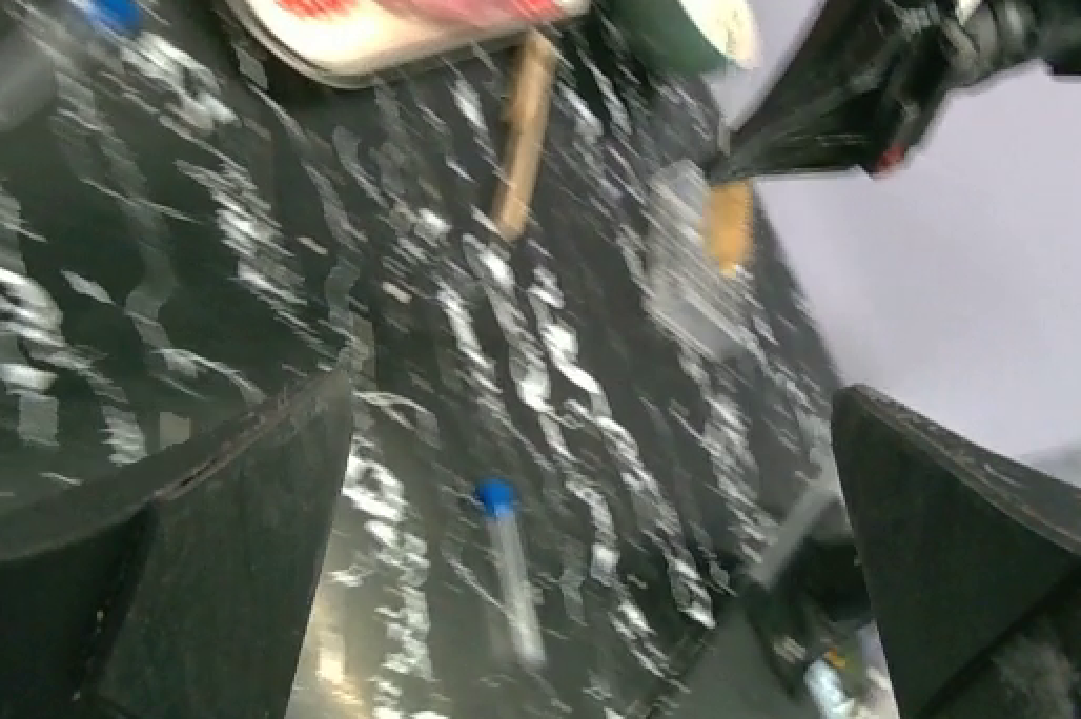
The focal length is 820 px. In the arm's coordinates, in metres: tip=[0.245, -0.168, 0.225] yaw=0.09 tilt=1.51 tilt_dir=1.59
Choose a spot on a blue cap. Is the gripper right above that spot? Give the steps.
Blue cap: pixel (112, 11)
Spot straight below the gripper: (106, 598)
Gap right in the picture: about -0.078 m
Gap up in the picture: about 0.224 m
Picture right, in the arm's axes = (cos(yaw), sin(yaw)) = (cos(0.09), sin(0.09)) = (0.996, 0.090)
Picture up, in the arm's axes = (-sin(yaw), cos(yaw)) = (-0.090, 0.996)
Move = gap right * picture right + gap up * picture up = -0.078 * (0.996, 0.090) + 0.224 * (-0.090, 0.996) = (-0.098, 0.216) m
Target = tip + move = (0.245, -0.168) + (-0.098, 0.216) = (0.147, 0.048) m
Distance to move = sqrt((-0.098)^2 + 0.216^2) = 0.237 m
Lined up (within 0.02 m)? 0.237 >= 0.02, so no
